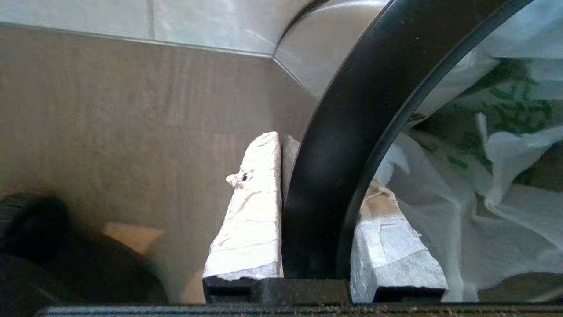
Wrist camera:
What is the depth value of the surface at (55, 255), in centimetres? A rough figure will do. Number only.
57
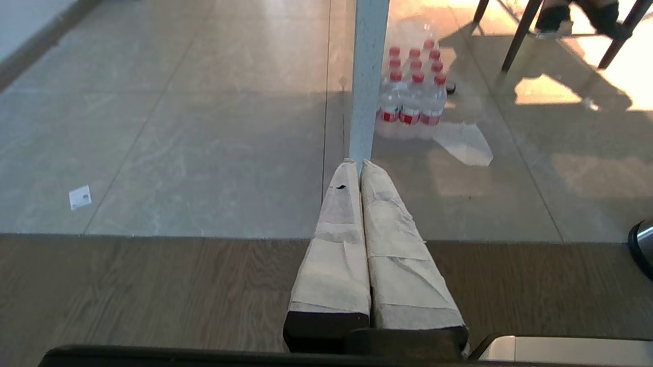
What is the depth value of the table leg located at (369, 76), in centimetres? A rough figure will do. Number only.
49
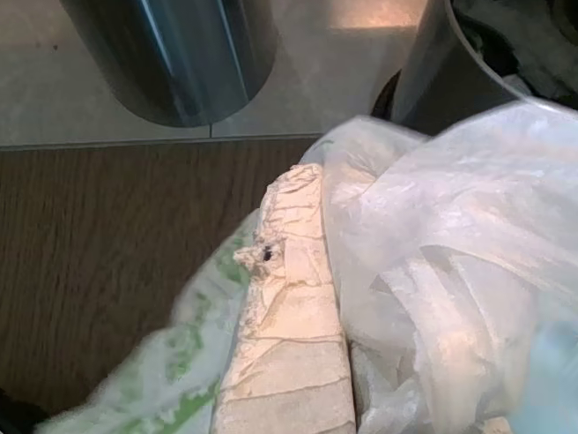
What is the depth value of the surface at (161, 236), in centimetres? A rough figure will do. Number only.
68
